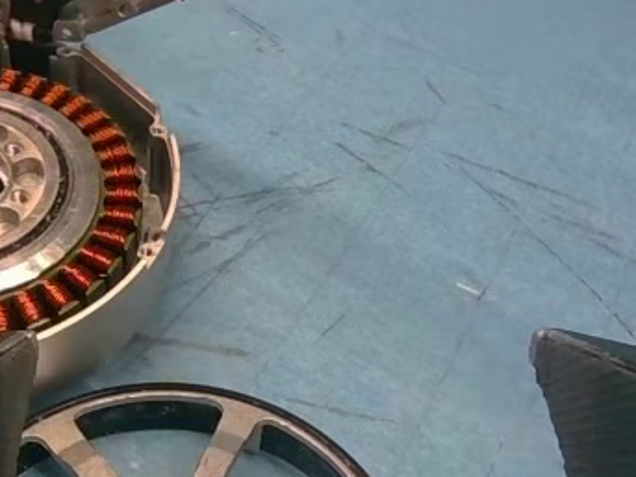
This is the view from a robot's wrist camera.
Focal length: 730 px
Can you tell me whether pixel x=136, y=2 or pixel x=581, y=4 is closer to the camera? -> pixel x=136, y=2
Pixel x=293, y=136 and pixel x=618, y=416: which one is nearer to the camera? -> pixel x=618, y=416
Seen from the camera, which is farther off, pixel x=570, y=128 or pixel x=349, y=266? -> pixel x=570, y=128
Calculate the distance from pixel x=136, y=2 to pixel x=618, y=416. -> ~12.8 cm
What's the range from the camera to pixel x=319, y=54? -> ~24.2 cm
